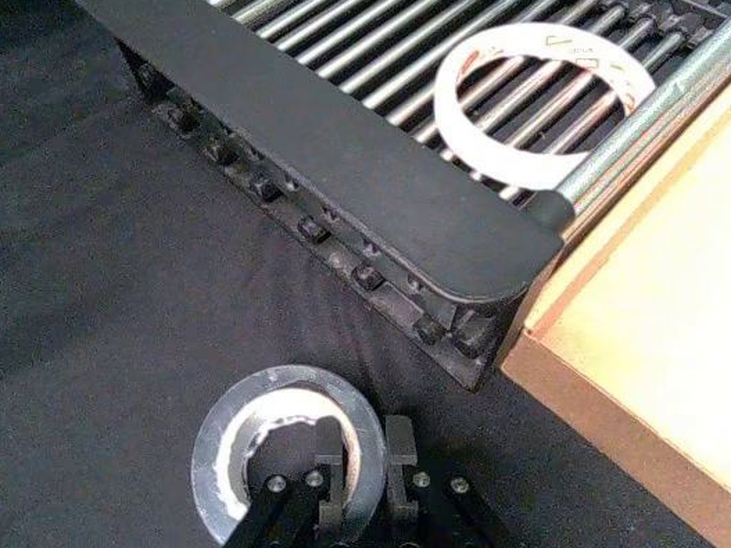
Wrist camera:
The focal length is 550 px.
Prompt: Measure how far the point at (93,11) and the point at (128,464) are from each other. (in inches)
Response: 6.2 in

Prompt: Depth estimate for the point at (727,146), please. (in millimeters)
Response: 248 mm

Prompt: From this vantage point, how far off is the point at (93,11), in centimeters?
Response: 18.2 cm

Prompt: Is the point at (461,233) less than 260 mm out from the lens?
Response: yes

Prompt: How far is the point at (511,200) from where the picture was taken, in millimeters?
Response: 224 mm

